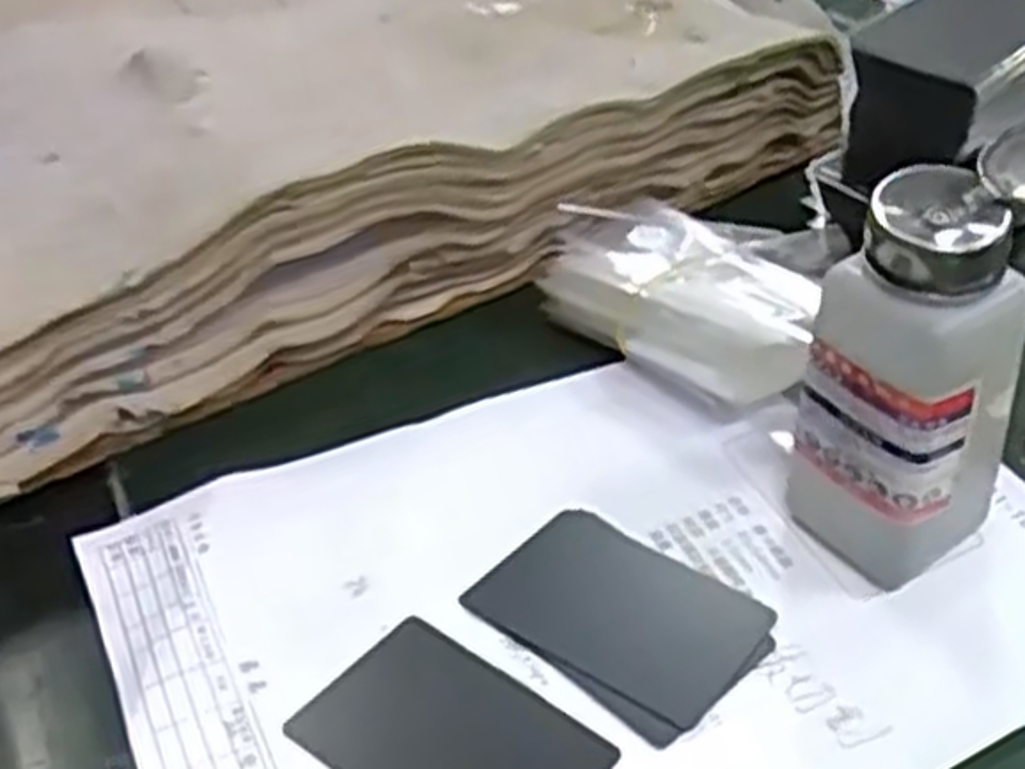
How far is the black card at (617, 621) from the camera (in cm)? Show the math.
Endpoints: (512, 553), (742, 677)
Actual size ≈ 8.3 cm
Size in the image = sqrt((742 - 512)^2 + (677 - 553)^2) = 261 px
Focal length ≈ 1260 px
Depth = focal length * actual size / size in the image = 1260 * 8.3 / 261 = 40.1 cm
